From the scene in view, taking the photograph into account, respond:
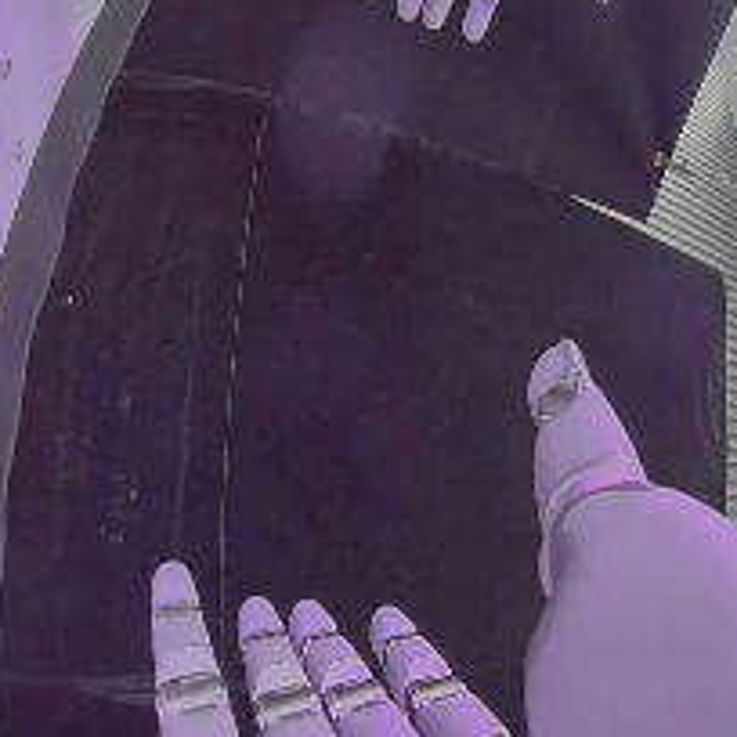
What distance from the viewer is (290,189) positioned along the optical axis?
2.686 feet

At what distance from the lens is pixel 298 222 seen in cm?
81.2

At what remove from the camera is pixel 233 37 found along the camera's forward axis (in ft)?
2.542

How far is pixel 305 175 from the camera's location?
826mm

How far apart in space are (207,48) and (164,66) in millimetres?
73

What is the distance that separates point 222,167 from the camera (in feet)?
2.660

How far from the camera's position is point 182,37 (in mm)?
756

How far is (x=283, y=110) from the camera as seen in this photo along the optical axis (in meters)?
0.833

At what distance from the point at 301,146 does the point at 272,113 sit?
0.071m

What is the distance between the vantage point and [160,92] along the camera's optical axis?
776mm

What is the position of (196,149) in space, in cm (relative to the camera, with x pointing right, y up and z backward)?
(-29.6, 29.0, -80.4)

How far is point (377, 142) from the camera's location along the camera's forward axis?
0.855 m

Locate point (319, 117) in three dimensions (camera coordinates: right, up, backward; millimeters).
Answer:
(-100, 346, -843)

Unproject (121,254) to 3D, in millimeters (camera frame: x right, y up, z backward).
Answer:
(-398, 151, -761)
